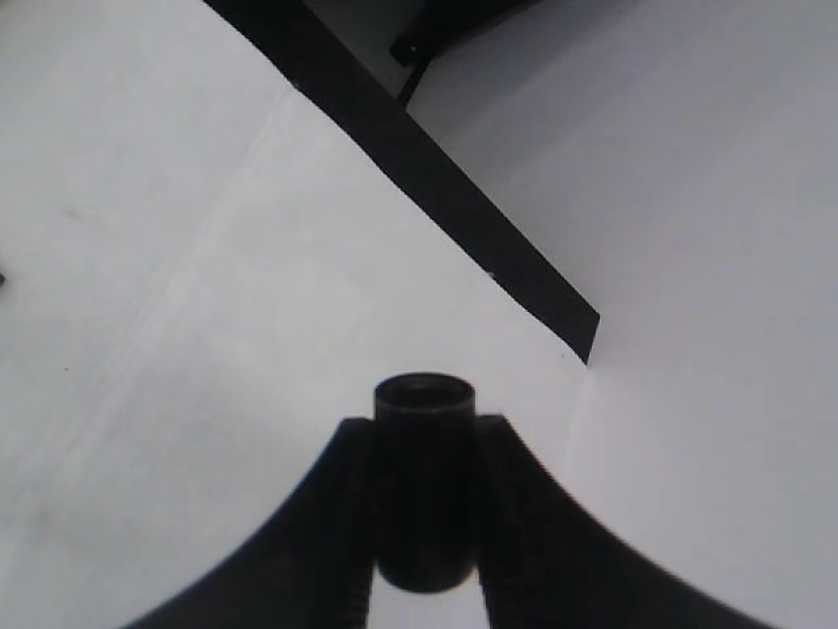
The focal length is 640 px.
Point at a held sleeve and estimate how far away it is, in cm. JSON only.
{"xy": [423, 498], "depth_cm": 11.0}
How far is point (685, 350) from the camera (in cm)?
57.0
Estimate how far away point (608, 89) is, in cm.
90.5
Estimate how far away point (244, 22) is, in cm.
42.2
